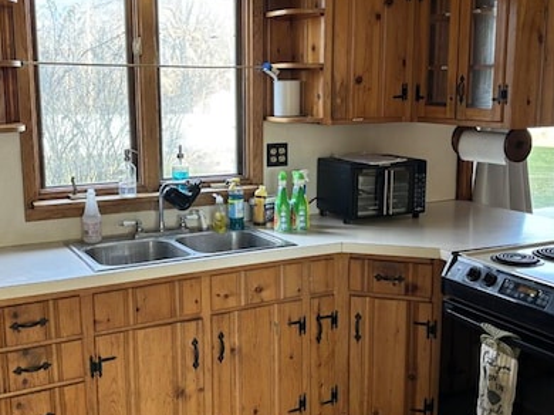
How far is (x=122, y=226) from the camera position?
2997mm

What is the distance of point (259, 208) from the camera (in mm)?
3181

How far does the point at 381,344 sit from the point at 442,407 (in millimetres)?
343

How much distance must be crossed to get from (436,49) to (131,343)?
6.30 feet

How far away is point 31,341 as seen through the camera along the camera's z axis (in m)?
2.33

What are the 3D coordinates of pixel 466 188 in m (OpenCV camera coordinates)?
(1.04, -0.11, 3.80)

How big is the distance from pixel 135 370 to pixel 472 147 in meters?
1.83

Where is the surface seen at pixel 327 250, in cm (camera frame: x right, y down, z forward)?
(21, 18, 284)

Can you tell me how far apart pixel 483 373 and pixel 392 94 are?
1.40 metres

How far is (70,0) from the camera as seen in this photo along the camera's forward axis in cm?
285

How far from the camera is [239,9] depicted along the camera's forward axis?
3.22 m

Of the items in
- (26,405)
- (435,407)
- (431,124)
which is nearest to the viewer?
(26,405)

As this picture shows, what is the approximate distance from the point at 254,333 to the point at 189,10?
1459 mm

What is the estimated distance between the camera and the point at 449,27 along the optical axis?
313 cm

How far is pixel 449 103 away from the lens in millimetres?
3163

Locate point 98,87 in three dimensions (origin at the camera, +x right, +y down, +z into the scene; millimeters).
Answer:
(-767, -516, 2956)

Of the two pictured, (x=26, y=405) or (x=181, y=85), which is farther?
(x=181, y=85)

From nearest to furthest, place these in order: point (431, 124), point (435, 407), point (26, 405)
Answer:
point (26, 405) → point (435, 407) → point (431, 124)

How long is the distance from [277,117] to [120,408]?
4.86 feet

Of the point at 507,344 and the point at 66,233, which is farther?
the point at 66,233

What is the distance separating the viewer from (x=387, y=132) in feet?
11.8

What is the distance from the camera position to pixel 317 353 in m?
2.92
